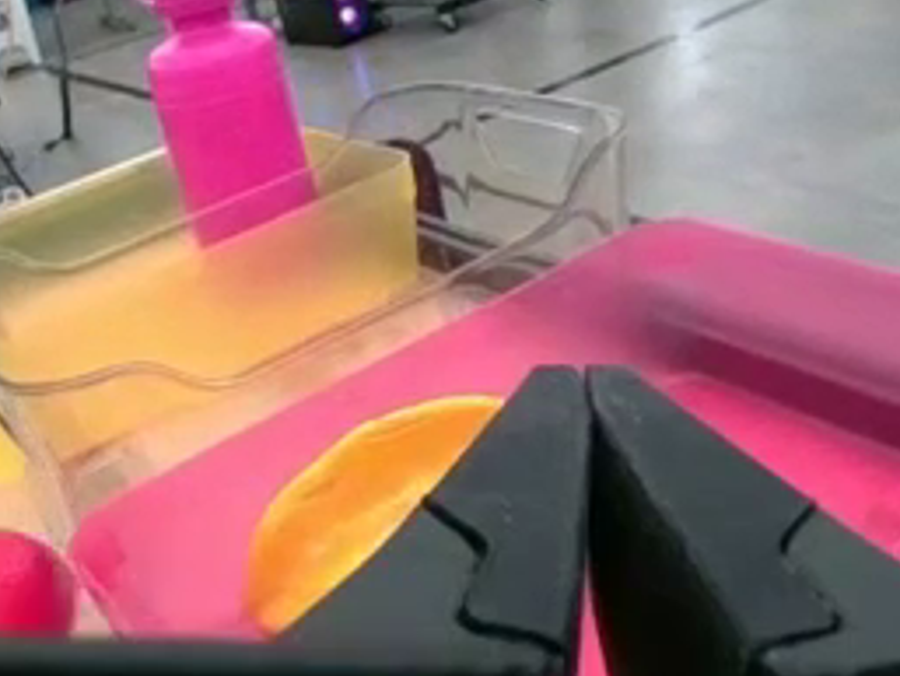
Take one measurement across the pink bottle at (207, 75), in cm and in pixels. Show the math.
Actual span ≈ 7.0 cm
Edges: (152, 90), (281, 57)
Span in the image = √((281 − 152)² + (90 − 57)²) = 133 px
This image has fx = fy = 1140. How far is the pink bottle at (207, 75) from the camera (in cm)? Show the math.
Depth = focal length × actual span ÷ span in the image = 1140 × 7.0 ÷ 133 = 60.0 cm
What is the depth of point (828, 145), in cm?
303.0
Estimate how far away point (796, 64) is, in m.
3.71
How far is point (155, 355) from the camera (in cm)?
52.6
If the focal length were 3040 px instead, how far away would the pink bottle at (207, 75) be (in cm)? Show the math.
Depth = focal length × actual span ÷ span in the image = 3040 × 7.0 ÷ 133 = 160.0 cm
